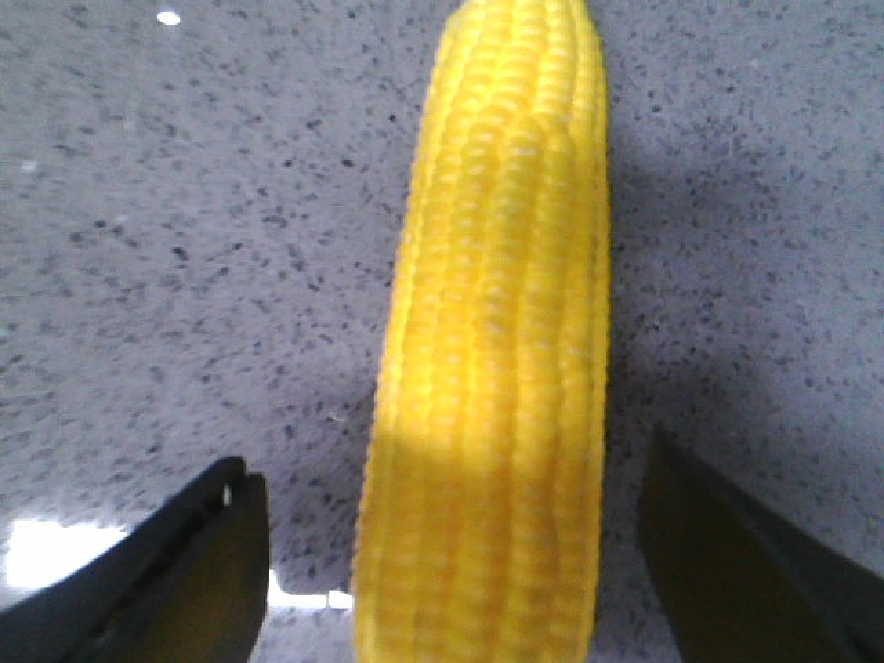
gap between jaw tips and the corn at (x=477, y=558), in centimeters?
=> 1.9 centimeters.
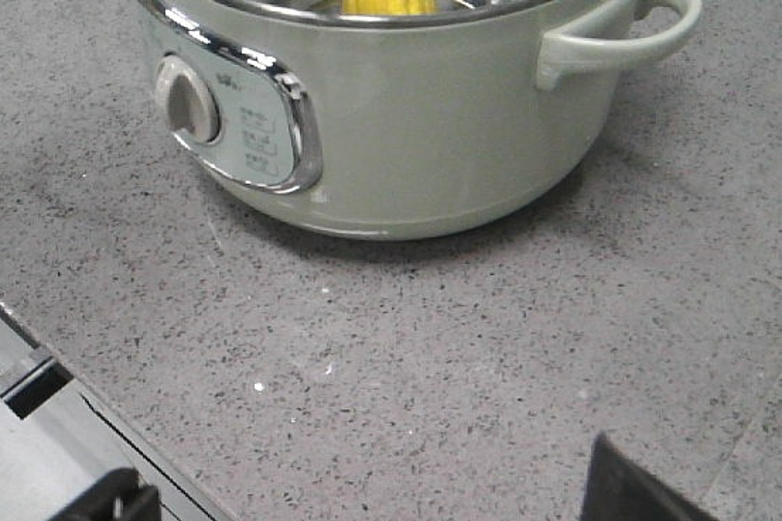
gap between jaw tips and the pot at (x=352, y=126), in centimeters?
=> 20.0 centimeters.
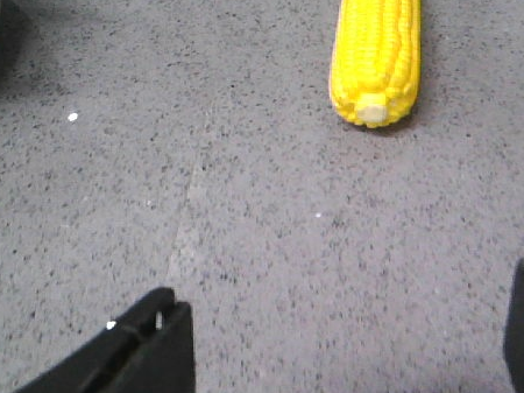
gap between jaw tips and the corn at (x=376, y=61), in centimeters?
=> 20.8 centimeters.
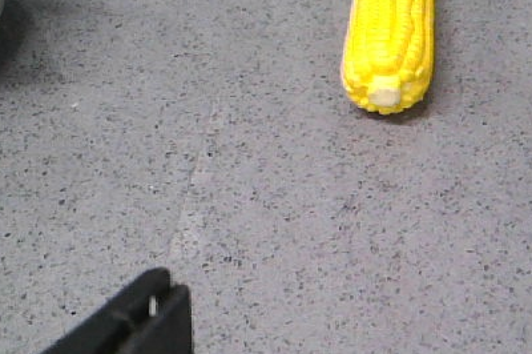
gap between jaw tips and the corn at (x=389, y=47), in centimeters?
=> 23.9 centimeters.
